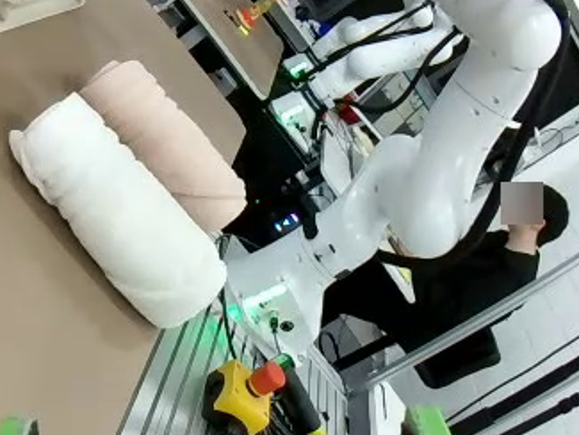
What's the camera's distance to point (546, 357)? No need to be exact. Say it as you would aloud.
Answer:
Three thousand one hundred eighty-eight millimetres.
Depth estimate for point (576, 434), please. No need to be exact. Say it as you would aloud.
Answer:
Two thousand seven hundred fifty-seven millimetres.
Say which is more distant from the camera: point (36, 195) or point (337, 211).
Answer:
Point (337, 211).
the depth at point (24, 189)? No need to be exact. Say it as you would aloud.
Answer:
Four hundred eighty-eight millimetres.
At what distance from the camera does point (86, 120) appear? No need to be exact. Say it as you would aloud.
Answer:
Four hundred ninety-two millimetres.
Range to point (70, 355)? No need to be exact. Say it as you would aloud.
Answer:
Four hundred twenty-nine millimetres.
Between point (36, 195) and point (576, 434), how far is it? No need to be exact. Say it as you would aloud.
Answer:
Two thousand nine hundred forty-six millimetres.
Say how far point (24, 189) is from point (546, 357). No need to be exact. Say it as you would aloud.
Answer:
Three thousand two hundred sixteen millimetres.
